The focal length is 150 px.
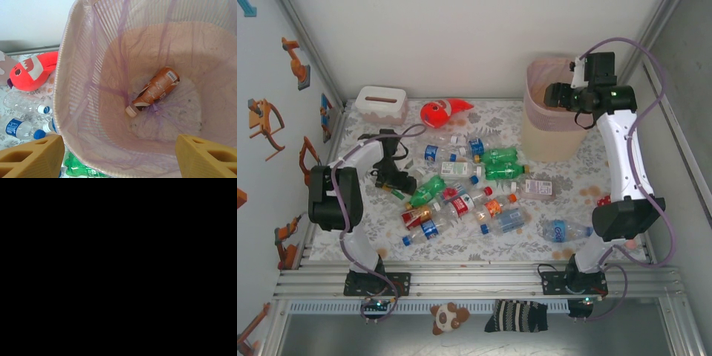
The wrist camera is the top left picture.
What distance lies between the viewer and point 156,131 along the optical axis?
1.289 ft

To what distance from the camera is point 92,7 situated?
0.652 ft

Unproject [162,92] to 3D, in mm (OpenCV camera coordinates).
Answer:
(111, 9, 377)

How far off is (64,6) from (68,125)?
0.424 m

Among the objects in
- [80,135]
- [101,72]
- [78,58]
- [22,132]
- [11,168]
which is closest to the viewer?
[11,168]

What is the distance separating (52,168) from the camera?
0.080 metres

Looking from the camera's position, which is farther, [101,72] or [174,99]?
[174,99]

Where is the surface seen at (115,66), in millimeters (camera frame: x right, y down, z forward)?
(-8, -48, 316)

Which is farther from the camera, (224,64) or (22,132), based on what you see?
(22,132)

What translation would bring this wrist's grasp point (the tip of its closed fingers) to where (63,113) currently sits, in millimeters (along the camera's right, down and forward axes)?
(-61, -8, 63)

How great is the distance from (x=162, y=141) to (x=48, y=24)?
0.542 m

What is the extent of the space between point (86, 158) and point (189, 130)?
1.074 ft

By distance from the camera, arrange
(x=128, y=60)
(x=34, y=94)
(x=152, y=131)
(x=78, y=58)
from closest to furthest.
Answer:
(x=78, y=58)
(x=128, y=60)
(x=152, y=131)
(x=34, y=94)

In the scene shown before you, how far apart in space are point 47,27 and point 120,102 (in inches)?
16.19

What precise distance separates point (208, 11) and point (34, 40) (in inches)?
25.35

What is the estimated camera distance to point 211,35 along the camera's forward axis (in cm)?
25.9

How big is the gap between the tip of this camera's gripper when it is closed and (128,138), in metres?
0.245

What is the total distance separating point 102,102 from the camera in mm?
264

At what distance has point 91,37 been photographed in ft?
0.692

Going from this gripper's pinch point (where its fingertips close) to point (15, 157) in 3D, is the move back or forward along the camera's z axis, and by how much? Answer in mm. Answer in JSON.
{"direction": "back", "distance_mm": 22}

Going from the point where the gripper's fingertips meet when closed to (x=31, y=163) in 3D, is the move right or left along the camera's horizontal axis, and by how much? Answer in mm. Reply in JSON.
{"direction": "left", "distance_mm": 38}

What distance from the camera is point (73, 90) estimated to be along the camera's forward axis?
181mm

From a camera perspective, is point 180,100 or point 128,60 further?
point 180,100

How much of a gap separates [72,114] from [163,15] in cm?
21.3

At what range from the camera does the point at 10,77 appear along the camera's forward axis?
47.2cm

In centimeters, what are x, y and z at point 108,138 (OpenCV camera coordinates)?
(-1.5, 7.4, 21.9)

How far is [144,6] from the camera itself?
228 millimetres
